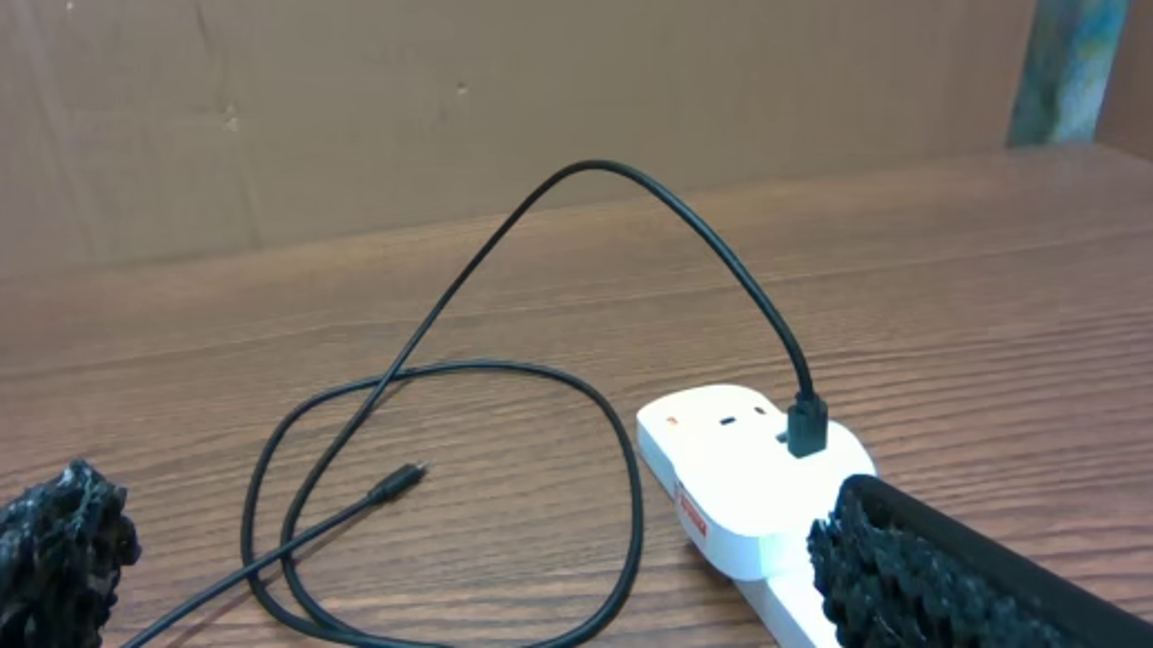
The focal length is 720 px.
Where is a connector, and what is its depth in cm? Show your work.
Position in the image: (809, 421)
Opposite edges: (807, 399), (807, 455)
Size in the image = 455 - 399 = 56 px
True size ≈ 2.1 cm
Depth = focal length · true size / size in the image = 720 · 2.1 / 56 = 27.0 cm
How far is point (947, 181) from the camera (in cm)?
57.8
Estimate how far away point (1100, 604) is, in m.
0.06
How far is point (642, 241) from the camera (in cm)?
55.0
